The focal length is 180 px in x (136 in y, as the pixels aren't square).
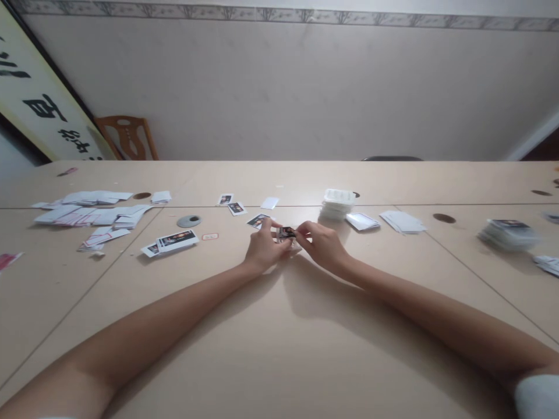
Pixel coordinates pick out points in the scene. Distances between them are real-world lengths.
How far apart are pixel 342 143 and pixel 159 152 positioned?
6.000 feet

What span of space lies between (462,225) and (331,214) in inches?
15.13

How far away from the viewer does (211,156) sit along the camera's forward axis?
1.816 meters

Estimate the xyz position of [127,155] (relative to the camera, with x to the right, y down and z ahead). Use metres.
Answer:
(-1.536, -0.724, 1.821)

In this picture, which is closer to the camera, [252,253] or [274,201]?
[252,253]

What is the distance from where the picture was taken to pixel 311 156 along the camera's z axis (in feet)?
6.107

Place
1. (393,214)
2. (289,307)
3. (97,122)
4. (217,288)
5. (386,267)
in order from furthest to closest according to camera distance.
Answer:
(97,122) → (393,214) → (386,267) → (289,307) → (217,288)

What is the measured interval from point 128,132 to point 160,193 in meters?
1.689

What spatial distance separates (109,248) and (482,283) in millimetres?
762

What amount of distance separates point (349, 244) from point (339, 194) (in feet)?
0.530

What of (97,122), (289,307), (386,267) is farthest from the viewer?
(97,122)

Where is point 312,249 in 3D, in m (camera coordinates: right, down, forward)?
(0.058, 0.094, 0.324)

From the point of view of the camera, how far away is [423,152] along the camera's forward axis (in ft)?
6.463

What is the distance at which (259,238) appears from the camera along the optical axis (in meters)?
0.340

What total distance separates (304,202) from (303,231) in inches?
12.15

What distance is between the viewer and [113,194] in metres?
0.583

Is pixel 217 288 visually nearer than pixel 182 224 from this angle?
Yes

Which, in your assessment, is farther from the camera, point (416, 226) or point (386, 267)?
point (416, 226)

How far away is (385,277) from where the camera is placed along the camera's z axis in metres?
0.280

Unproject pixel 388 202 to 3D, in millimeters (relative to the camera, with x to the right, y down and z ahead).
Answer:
(360, -29, 621)

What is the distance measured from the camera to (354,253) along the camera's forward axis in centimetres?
40.6

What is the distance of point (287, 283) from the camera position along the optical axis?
1.099 ft

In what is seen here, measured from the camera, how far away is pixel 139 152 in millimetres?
1787
